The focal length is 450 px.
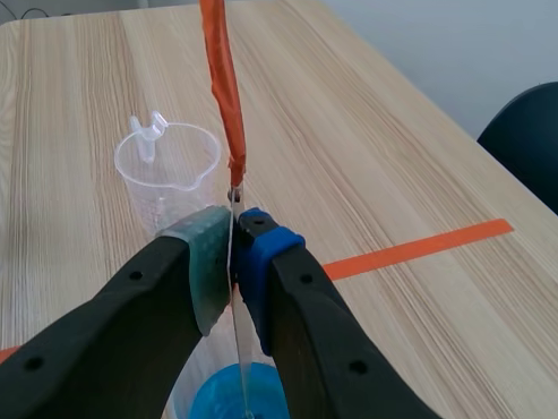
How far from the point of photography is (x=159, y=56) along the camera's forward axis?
2.307 ft

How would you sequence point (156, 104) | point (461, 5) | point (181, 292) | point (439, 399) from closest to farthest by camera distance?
point (181, 292)
point (439, 399)
point (156, 104)
point (461, 5)

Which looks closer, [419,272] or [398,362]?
[398,362]

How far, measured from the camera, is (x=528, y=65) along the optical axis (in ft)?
2.862

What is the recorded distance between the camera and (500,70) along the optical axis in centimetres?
91.3

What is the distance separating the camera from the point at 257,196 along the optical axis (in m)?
0.490

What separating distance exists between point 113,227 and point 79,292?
0.080 metres

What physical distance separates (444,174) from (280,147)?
0.658 ft

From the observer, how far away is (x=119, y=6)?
1.628 meters

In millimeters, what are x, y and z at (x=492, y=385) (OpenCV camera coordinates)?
(171, 141, 351)

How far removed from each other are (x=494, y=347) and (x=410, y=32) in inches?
31.21

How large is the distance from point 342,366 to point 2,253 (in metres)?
0.448

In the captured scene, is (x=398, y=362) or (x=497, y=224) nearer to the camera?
(x=398, y=362)

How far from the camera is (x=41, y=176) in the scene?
0.497 meters

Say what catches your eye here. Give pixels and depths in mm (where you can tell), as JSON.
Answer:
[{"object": "thin plate", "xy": [243, 343]}, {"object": "handle", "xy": [219, 42], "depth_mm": 104}, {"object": "blue solution", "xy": [238, 416], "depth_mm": 311}]

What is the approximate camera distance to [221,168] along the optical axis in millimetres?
519

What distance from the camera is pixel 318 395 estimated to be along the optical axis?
0.215ft

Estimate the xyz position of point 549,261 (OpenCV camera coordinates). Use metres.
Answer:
(0.273, 0.052, 0.444)
